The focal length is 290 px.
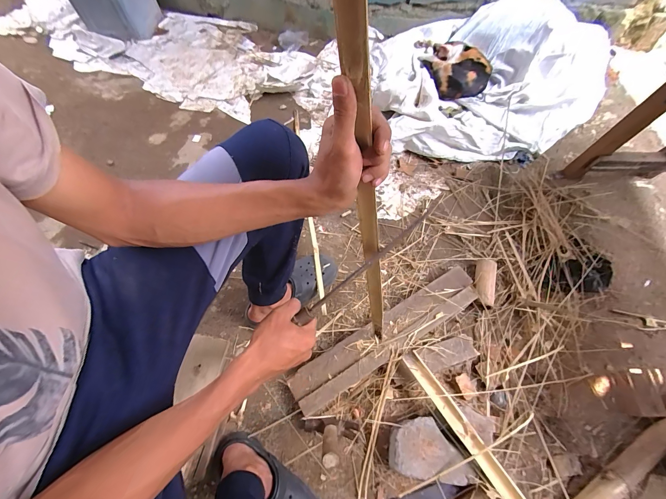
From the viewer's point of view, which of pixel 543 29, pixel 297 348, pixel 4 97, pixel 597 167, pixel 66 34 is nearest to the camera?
pixel 4 97

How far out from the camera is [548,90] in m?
1.068

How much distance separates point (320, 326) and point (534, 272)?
64.5 cm

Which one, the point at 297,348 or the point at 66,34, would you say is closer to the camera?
the point at 297,348

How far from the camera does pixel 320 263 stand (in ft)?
2.640

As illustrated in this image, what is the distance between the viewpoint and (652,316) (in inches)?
32.26

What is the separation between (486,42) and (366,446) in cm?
148.9

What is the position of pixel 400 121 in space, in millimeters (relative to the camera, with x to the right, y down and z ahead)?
(235, -445, 1013)

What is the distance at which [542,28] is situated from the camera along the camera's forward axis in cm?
105.5

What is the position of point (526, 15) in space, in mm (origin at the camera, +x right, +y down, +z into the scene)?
(724, -877, 1090)

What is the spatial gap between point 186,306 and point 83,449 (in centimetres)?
17.1

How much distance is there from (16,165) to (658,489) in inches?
49.10

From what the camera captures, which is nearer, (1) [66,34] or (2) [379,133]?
(2) [379,133]

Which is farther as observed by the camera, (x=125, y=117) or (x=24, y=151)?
(x=125, y=117)

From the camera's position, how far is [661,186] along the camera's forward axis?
1012 millimetres

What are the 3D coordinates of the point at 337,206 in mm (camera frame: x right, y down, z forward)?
(5, -47, 317)

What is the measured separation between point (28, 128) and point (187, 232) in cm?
15.2

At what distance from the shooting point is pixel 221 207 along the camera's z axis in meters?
0.329

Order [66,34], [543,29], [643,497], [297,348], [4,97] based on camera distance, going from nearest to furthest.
[4,97], [297,348], [643,497], [543,29], [66,34]

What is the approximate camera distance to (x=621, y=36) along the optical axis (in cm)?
132.6

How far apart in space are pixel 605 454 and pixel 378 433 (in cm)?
53.6

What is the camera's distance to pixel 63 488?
0.268 metres

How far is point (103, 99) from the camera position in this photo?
111.8cm
